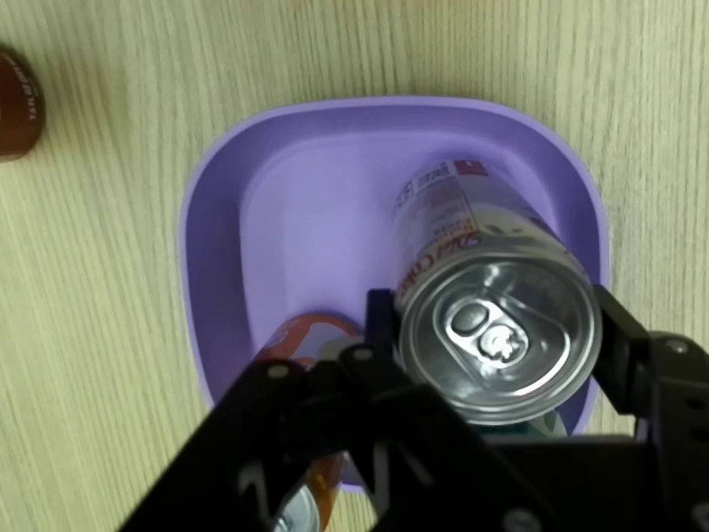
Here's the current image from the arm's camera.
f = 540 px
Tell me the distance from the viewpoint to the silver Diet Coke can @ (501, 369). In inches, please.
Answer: 5.8
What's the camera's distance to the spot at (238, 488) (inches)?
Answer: 3.4
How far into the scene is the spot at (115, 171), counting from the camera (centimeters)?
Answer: 27.4
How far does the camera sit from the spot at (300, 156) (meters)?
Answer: 0.251
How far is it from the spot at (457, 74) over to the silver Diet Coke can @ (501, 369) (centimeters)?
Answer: 13.7
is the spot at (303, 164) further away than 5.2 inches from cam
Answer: Yes.
